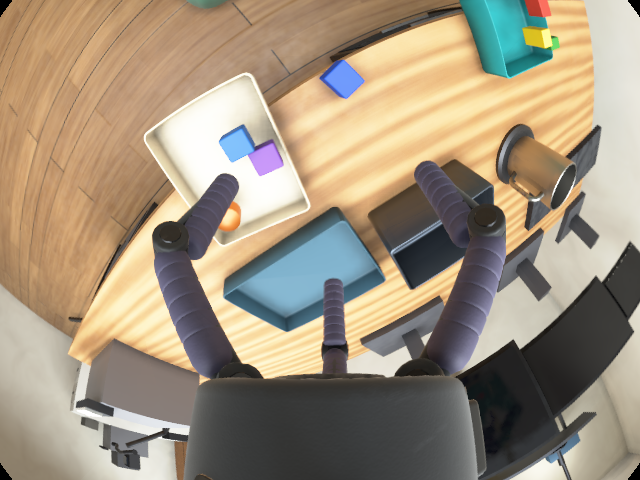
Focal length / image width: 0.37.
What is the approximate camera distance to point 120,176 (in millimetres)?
853

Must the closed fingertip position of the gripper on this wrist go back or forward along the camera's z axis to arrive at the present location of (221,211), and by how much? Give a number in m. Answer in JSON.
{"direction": "back", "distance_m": 0.037}

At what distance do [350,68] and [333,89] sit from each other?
34 millimetres

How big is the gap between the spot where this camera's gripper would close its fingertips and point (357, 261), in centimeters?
35.1

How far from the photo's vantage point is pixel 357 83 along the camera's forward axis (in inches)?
9.05

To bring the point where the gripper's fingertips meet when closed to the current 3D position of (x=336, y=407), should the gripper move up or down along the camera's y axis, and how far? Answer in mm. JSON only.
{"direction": "down", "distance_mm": 38}

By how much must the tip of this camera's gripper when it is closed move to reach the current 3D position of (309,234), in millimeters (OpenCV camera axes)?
(-21, 3, 230)

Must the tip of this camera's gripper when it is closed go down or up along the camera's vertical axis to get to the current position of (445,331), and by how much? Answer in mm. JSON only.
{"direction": "down", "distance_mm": 35}

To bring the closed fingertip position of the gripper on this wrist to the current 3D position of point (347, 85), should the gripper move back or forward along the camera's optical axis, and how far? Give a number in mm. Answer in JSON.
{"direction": "forward", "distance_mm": 101}

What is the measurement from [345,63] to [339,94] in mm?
41

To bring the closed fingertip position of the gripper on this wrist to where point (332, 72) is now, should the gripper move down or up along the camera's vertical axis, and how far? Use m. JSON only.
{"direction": "up", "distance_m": 0.176}

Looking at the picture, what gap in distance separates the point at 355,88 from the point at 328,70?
39mm

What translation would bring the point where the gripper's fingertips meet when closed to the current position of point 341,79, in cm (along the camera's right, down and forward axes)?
(2.0, -17.2, 9.5)

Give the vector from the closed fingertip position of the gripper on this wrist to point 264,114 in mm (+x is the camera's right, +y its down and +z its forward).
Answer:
(-74, -144, 128)

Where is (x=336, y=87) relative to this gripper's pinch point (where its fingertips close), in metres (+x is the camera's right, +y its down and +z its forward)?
(0.014, -0.163, 0.100)

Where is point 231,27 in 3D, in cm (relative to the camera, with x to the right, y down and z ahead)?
(-34.5, -82.9, 60.4)

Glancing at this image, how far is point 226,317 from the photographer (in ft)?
1.670

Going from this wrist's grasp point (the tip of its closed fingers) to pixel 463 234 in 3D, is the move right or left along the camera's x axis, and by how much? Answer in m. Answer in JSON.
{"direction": "right", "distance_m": 0.044}

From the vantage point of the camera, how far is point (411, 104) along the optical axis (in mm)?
284

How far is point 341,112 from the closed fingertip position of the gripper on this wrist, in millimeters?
218
